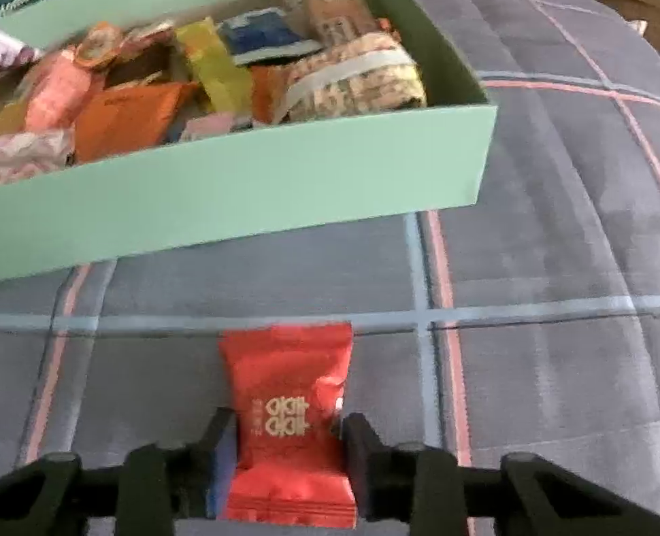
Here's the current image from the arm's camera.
The depth at pixel (45,343) is 19.7 centimetres.
The vector from pixel (45,343) to pixel (306,492) has a length of 13.9 centimetres.
Pixel (60,213) appears at a camera distance of 19.4 centimetres.
From pixel (7,139) to pixel (486,340) it is 26.3 centimetres.
Pixel (425,243) lies at roughly 22.4 centimetres from the camera.
Of pixel (306,492) and pixel (399,481), the camera is farther from pixel (306,492).
The depth at pixel (7,139) is 23.3 centimetres.
